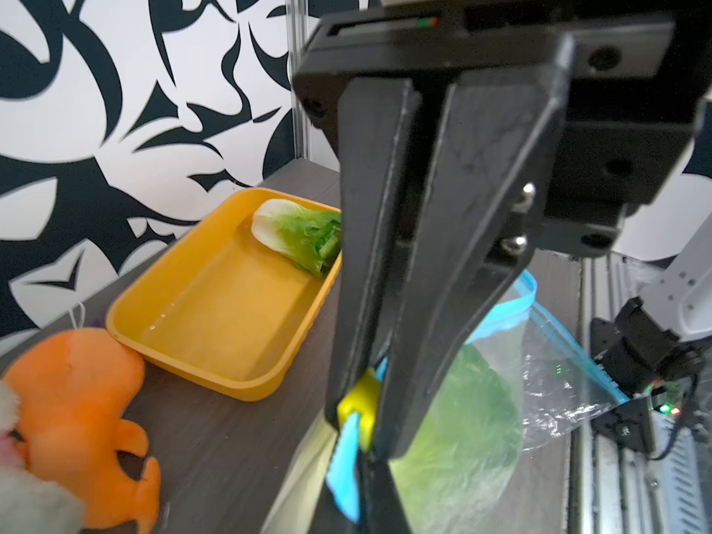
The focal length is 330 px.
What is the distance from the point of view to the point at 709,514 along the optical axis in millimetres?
379

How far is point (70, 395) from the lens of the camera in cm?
31.9

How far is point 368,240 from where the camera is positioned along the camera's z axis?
0.262 ft

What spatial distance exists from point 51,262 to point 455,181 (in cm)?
59.9

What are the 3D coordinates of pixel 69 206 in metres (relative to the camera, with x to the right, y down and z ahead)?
(-0.409, -0.081, 0.458)

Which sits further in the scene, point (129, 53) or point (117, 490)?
point (129, 53)

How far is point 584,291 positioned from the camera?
1.982 feet

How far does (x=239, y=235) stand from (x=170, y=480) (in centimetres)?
38.3

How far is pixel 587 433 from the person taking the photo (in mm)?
429

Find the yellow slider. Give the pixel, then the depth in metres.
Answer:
[359, 402], 0.080 metres

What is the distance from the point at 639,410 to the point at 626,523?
5.49 inches

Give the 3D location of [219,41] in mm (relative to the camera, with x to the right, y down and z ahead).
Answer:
(-248, -385, 586)

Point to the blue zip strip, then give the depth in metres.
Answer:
[346, 478], 0.073 metres

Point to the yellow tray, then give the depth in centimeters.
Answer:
(220, 307), 50.7 centimeters

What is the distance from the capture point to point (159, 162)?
55.7cm

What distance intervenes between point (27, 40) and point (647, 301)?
0.782 metres

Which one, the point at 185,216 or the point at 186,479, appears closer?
the point at 186,479

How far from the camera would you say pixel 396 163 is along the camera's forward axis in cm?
7.8

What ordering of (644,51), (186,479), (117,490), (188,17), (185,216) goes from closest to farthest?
(644,51) < (117,490) < (186,479) < (188,17) < (185,216)

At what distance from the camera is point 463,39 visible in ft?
0.252
